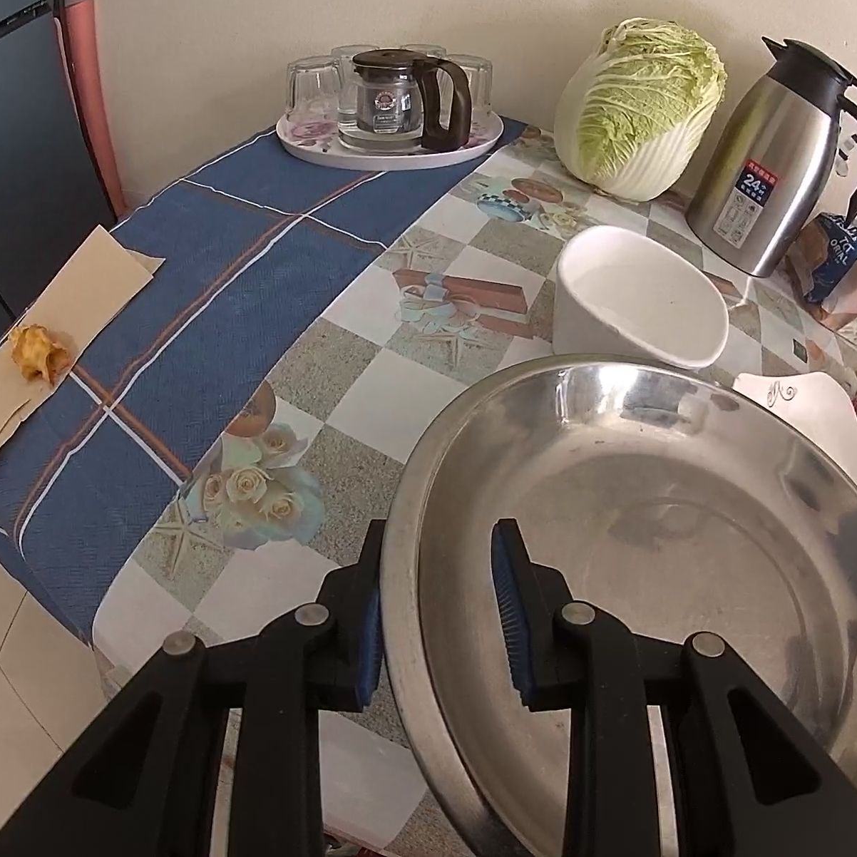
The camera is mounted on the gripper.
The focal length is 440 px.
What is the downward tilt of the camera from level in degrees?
60
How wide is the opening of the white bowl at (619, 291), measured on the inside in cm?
11
